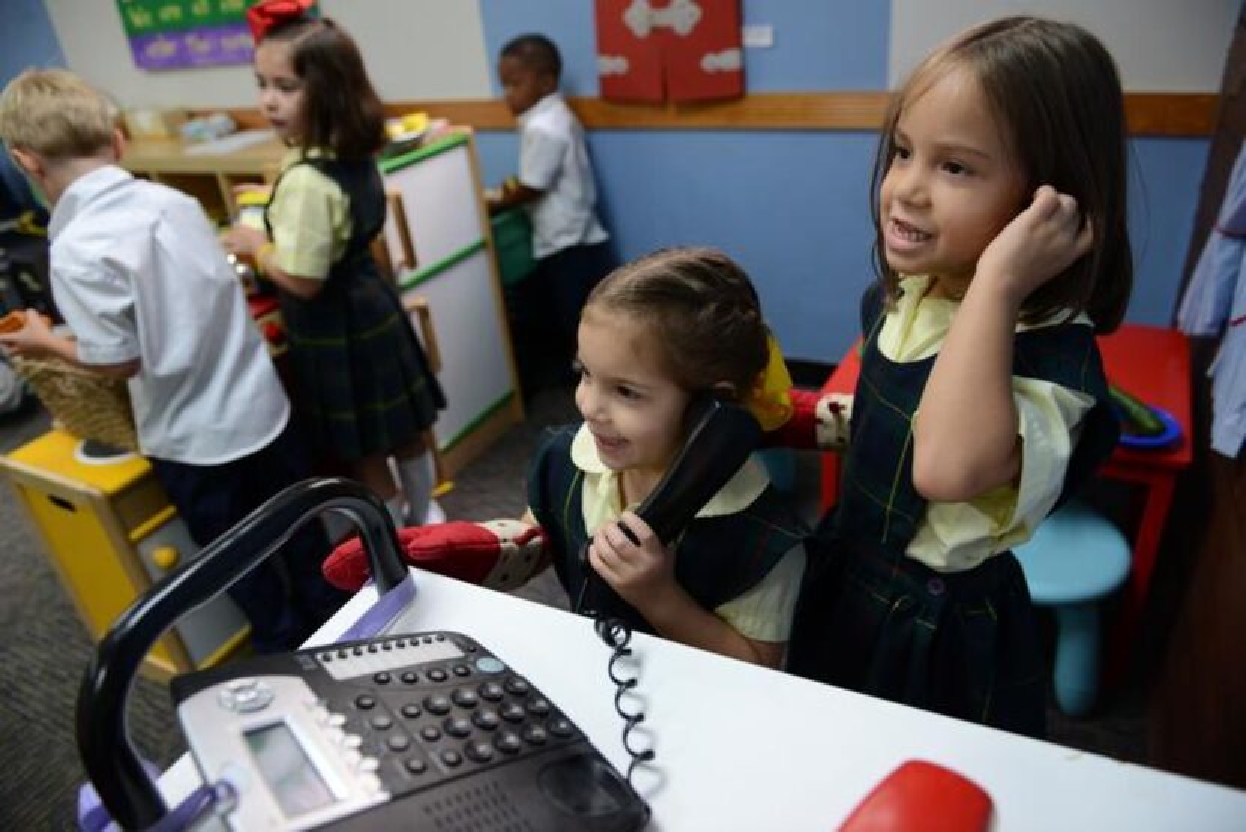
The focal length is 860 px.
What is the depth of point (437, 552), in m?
0.754
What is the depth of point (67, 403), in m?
1.451
